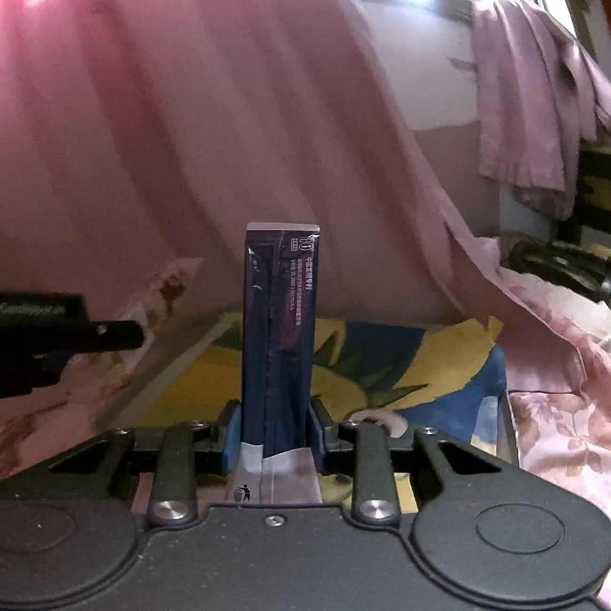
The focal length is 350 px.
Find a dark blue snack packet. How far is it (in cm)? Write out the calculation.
Position in the image: (282, 253)
Opposite edges: (272, 455), (283, 224)
Span in pixels = sqrt((283 - 272)^2 + (455 - 224)^2) = 231 px
Physical span ≈ 8.2 cm
Depth = focal length * physical span / span in pixels = 350 * 8.2 / 231 = 12.4 cm
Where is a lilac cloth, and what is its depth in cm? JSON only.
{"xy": [520, 147], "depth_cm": 46.0}
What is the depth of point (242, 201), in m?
0.370
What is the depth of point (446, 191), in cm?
53.7
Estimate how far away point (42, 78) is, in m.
0.283
